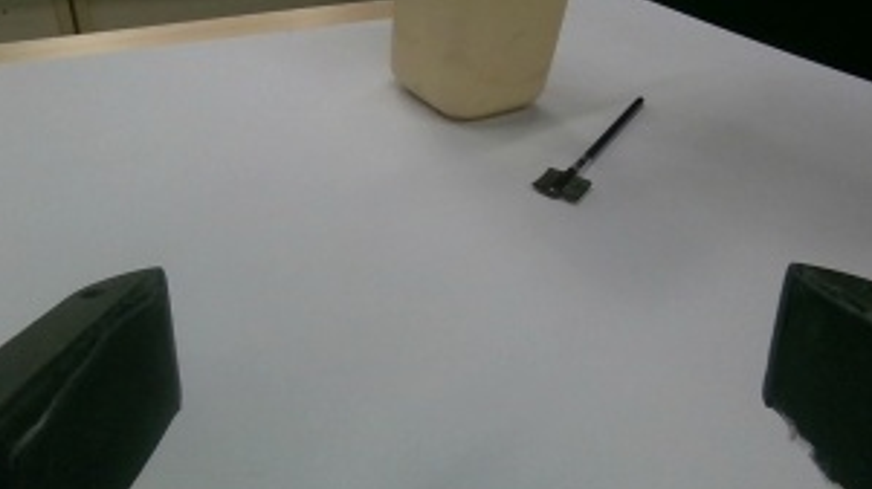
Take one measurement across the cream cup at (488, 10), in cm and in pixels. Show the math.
Real size ≈ 9.9 cm
Opposite edges: (396, 2), (564, 18)
Size in the image = √((564 - 396)² + (18 - 2)²) = 169 px
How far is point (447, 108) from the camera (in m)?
0.373
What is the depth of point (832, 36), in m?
0.887
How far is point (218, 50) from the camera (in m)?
0.428
